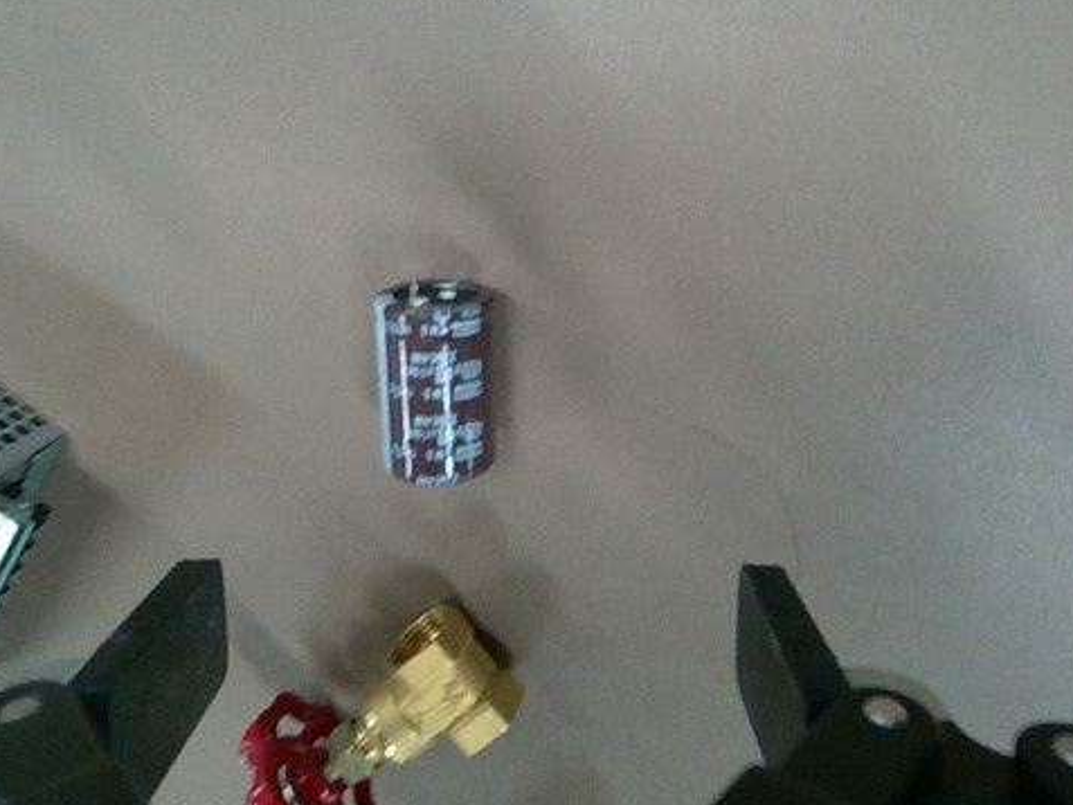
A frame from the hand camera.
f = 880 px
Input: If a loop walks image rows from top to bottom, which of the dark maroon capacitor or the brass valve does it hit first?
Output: the dark maroon capacitor
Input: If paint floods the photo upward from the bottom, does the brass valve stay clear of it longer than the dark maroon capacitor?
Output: no
